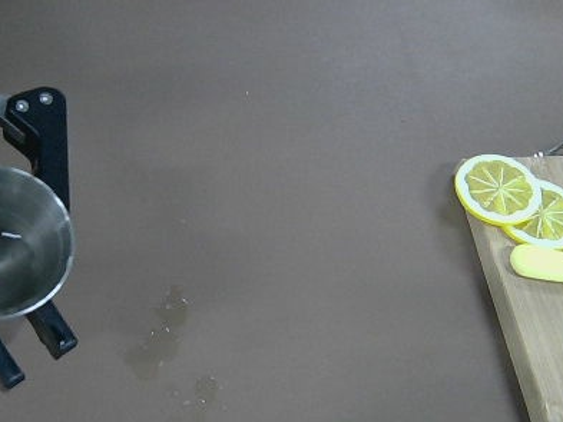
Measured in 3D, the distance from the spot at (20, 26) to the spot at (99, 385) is 0.29 m.
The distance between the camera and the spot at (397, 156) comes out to 0.50 m.
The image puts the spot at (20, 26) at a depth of 0.50 m.
